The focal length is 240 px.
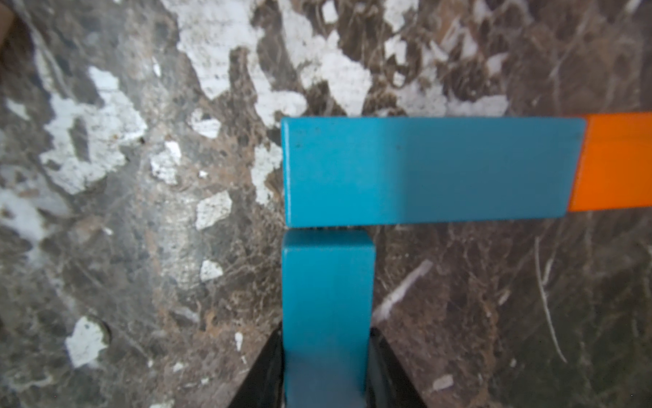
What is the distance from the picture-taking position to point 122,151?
7.6 cm

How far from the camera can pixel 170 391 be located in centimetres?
9.8

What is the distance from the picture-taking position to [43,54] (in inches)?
2.68

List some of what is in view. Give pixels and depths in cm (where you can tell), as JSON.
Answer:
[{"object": "orange block", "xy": [626, 162]}, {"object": "teal neck block", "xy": [426, 170], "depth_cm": 7.1}]

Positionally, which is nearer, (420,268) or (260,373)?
(260,373)

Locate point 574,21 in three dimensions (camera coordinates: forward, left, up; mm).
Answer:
(79, -81, 55)

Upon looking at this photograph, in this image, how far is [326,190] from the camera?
0.070 meters

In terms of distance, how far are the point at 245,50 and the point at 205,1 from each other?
0.015 m

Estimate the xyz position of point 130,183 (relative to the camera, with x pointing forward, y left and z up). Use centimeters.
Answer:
(7.8, 6.3, 0.6)

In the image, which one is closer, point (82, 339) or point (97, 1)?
point (97, 1)

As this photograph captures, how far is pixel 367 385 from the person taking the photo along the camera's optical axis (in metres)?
0.089

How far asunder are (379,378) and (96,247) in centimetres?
10.1

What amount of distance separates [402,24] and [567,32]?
5.6cm

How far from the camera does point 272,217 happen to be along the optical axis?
0.085m

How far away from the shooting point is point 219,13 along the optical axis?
0.229ft

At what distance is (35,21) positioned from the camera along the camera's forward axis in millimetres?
66

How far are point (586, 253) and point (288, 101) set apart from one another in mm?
131
